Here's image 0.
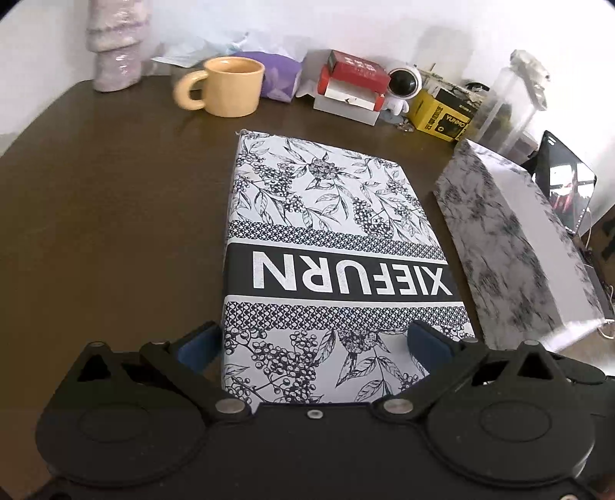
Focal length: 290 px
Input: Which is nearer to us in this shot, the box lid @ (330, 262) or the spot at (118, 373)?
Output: the spot at (118, 373)
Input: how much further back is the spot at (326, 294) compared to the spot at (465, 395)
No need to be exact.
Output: approx. 8 cm
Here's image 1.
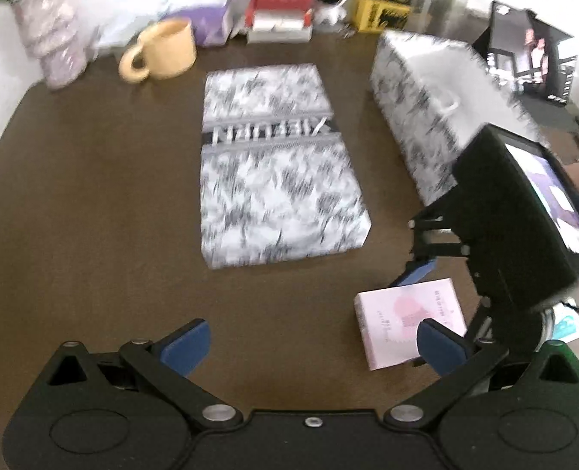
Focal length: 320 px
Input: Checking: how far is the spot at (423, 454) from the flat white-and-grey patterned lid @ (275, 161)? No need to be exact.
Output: approx. 30 cm
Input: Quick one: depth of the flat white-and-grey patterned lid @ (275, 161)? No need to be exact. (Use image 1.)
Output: approx. 32 cm
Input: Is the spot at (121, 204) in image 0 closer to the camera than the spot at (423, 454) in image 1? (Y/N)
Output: N
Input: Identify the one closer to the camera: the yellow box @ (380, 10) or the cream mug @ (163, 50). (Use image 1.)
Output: the cream mug
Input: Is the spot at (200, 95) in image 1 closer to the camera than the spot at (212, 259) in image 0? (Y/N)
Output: N
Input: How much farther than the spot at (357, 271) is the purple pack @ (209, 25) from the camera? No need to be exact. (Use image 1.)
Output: approx. 16 cm
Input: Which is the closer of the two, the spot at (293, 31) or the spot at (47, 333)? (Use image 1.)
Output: the spot at (47, 333)
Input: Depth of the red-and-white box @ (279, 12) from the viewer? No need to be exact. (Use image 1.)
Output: approx. 47 cm
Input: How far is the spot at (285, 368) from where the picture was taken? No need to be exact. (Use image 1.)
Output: approx. 26 cm
